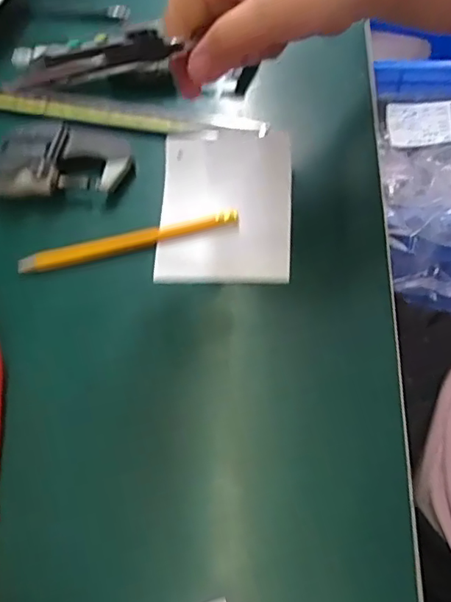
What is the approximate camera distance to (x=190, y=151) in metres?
0.393

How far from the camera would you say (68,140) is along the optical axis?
1.290ft

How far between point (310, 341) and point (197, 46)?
205 millimetres

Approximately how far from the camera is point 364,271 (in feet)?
1.231

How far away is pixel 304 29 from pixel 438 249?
466 mm

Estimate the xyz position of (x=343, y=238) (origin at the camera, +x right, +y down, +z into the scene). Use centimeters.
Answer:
(8.6, -4.3, 37.7)

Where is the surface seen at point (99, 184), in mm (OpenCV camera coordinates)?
(-85, -78, 384)

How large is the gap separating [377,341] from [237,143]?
0.175 metres

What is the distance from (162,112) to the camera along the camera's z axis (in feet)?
1.353

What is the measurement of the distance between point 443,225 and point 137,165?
1.516ft

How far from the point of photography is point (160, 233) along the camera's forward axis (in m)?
0.369

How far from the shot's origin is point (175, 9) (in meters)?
0.300

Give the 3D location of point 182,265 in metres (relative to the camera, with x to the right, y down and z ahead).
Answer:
(-0.027, -0.022, 0.362)

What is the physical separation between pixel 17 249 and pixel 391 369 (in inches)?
10.93

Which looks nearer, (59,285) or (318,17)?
(318,17)

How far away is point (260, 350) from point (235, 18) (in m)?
0.212

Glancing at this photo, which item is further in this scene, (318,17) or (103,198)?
(103,198)

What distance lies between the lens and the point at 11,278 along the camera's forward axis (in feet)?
1.213

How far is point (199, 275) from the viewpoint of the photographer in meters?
0.359

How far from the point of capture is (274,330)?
390 mm
